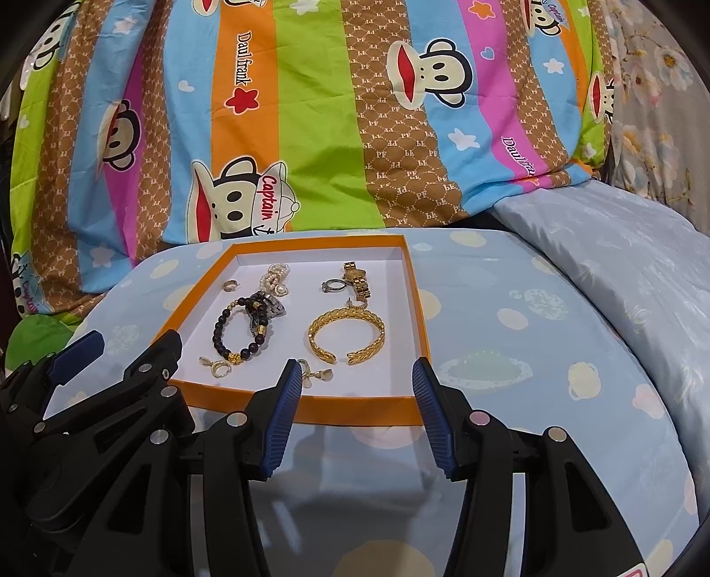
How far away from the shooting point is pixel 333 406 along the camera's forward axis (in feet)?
0.48

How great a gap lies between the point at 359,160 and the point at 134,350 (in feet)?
1.42

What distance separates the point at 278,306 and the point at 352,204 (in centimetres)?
27.8

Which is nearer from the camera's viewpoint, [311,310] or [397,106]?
[311,310]

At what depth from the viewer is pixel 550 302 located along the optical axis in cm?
23.0

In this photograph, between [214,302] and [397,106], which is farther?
[397,106]

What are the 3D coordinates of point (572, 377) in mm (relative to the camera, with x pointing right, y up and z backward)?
(165, -60, -157)

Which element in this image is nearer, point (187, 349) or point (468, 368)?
point (468, 368)

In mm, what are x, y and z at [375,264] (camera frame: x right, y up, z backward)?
(21, 37, -303)

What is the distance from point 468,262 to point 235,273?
10.85 inches

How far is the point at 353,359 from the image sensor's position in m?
0.19

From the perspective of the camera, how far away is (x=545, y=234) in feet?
0.95

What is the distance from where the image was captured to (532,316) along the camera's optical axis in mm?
217

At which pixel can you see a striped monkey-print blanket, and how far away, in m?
(311,133), 0.420 m

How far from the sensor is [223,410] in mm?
157

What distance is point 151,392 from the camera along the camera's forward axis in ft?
0.26

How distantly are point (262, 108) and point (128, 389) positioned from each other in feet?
1.72

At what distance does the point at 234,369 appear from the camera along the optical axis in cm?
19.2
